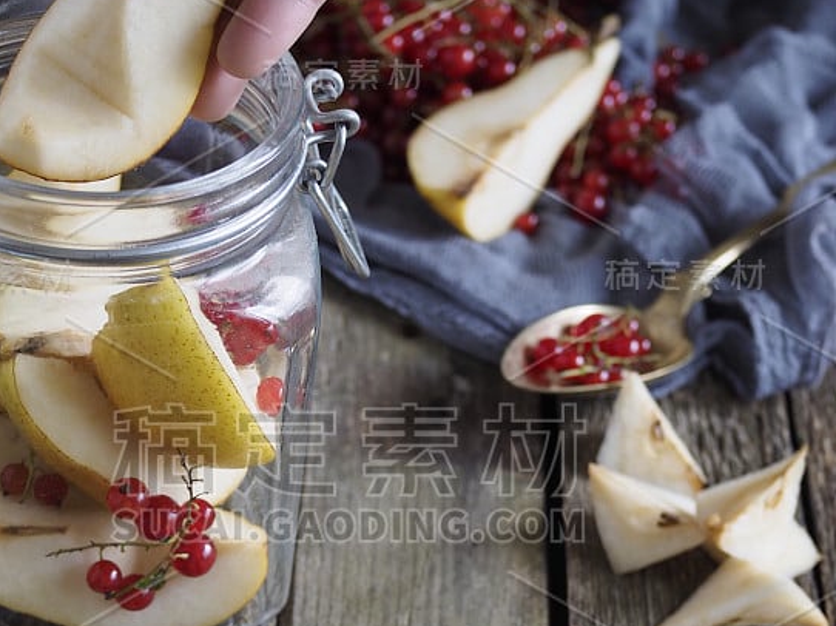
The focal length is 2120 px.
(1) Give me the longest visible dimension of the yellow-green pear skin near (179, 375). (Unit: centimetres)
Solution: Probably 4.9 centimeters.
